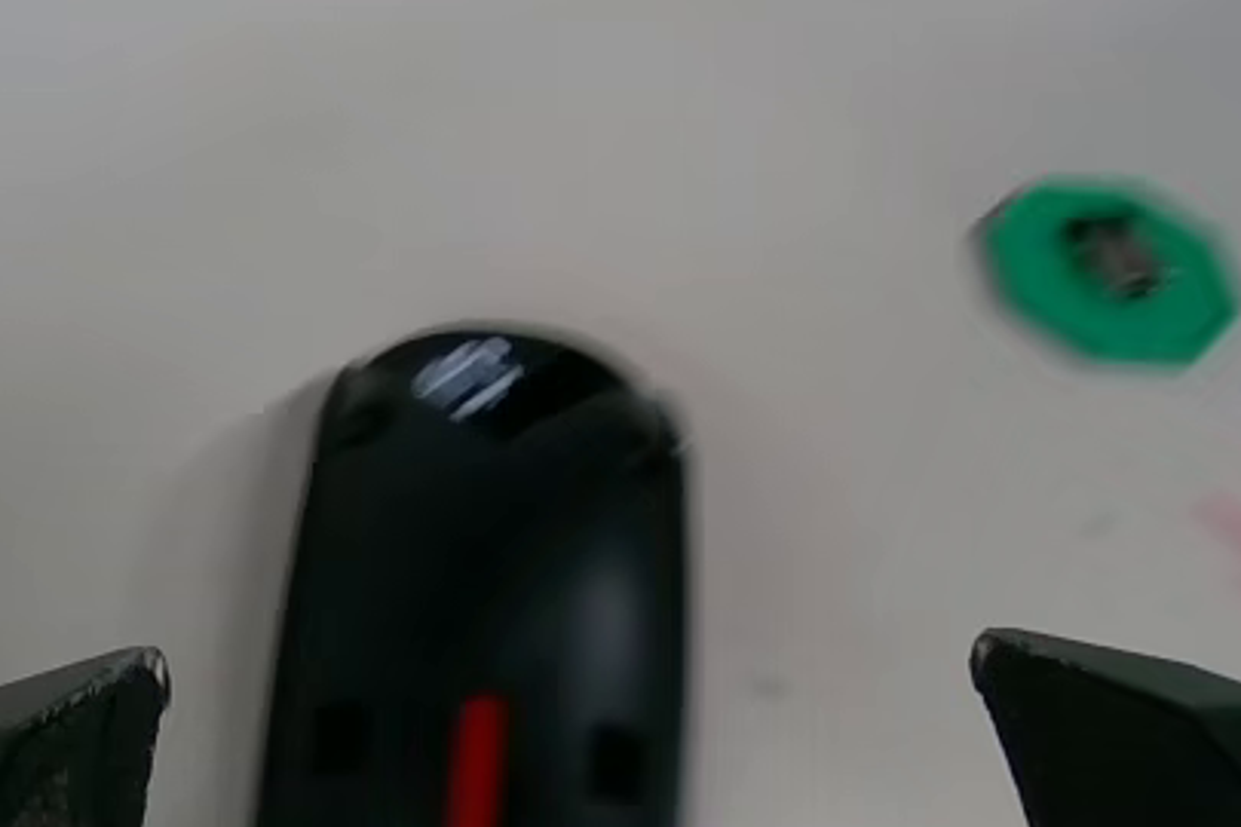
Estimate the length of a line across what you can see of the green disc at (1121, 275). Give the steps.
True size: about 4.5 cm
Edges: (1005, 202), (1215, 335)
Size in the image = sqrt((1215 - 1005)^2 + (335 - 202)^2) = 249 px
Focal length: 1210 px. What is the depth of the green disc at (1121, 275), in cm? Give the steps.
Depth = focal length * true size / size in the image = 1210 * 4.5 / 249 = 21.9 cm
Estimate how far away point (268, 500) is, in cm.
18.7
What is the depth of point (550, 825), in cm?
14.6
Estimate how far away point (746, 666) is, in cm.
17.7
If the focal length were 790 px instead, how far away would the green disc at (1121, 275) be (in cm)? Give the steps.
Depth = focal length * true size / size in the image = 790 * 4.5 / 249 = 14.3 cm
